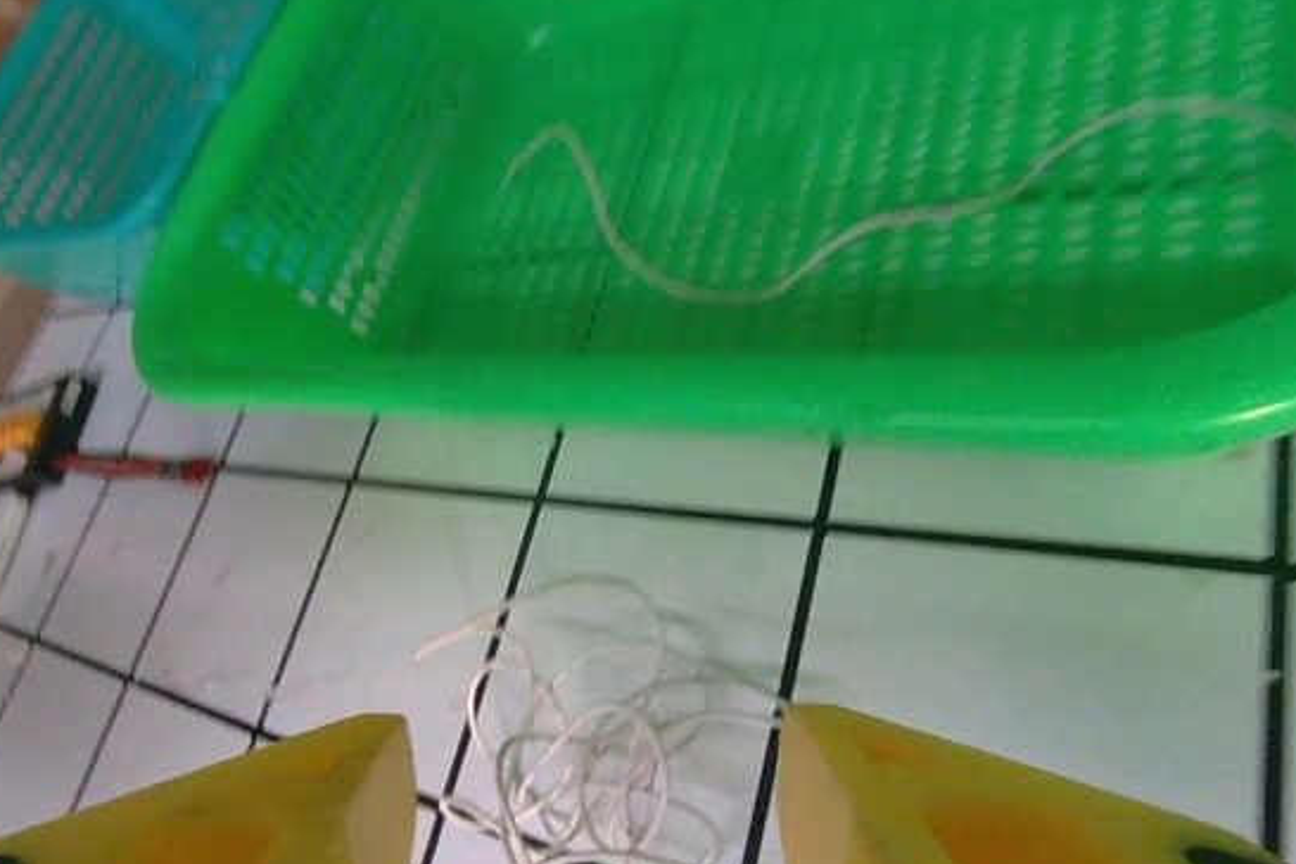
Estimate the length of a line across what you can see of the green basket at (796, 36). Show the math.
Real span ≈ 33.8 cm
Opposite edges: (207, 143), (1290, 143)
Span in pixels = 1290 - 207 = 1083 px
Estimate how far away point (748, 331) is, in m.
0.29
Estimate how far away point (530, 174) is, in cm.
39.0
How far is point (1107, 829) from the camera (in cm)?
6.5
